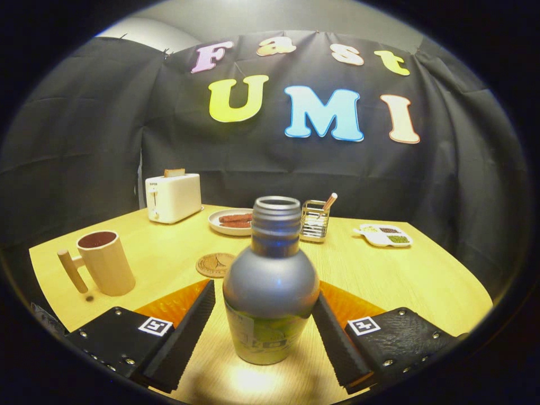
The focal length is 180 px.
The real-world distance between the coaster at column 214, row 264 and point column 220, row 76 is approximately 39.5 in.
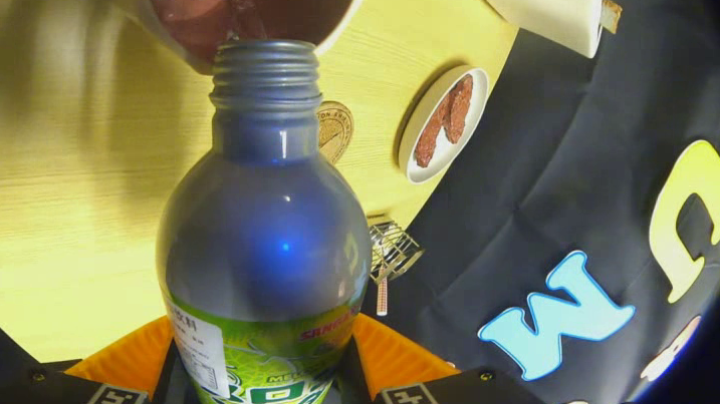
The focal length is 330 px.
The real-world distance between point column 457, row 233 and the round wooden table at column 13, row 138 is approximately 29.4 in.
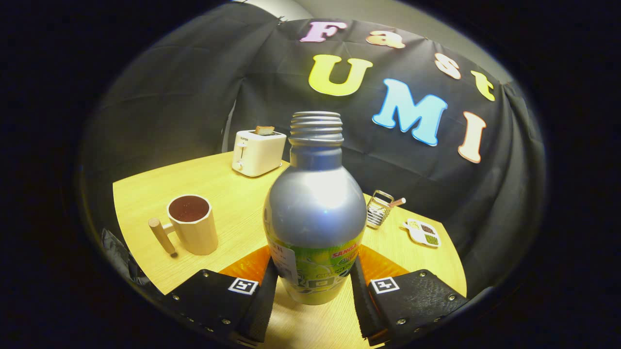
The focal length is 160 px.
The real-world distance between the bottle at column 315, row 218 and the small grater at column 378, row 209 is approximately 16.0 in.
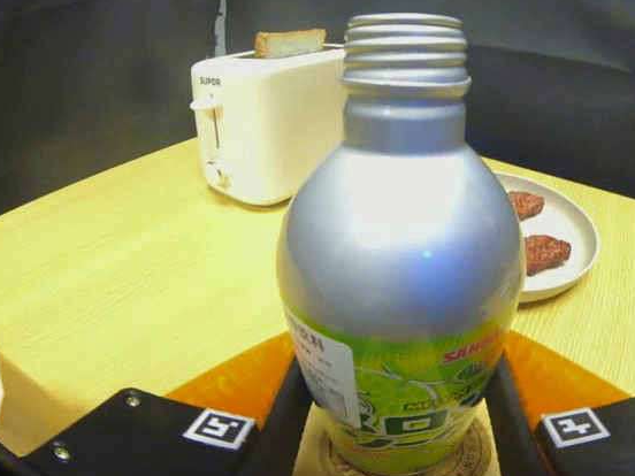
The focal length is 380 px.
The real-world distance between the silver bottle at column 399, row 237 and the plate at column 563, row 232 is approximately 11.0 in.
